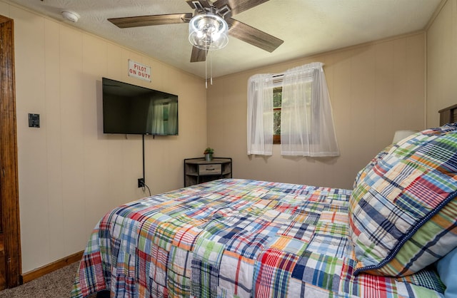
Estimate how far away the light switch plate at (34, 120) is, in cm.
184.8
